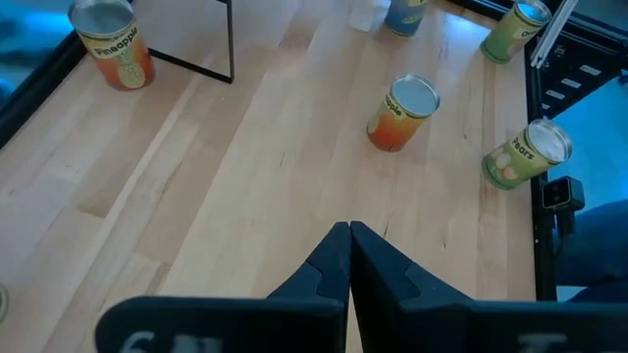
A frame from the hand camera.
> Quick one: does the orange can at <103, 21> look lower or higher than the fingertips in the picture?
Higher.
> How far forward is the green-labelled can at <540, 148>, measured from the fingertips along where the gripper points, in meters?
0.315 m.
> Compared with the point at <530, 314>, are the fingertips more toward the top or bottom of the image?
Top.
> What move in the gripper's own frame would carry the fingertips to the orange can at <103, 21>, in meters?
0.258 m left, 0.104 m up and 0.306 m forward.
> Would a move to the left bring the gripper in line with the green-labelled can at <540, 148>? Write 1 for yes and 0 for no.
0
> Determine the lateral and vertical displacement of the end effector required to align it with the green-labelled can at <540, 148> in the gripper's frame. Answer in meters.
0.288 m right and 0.049 m down.
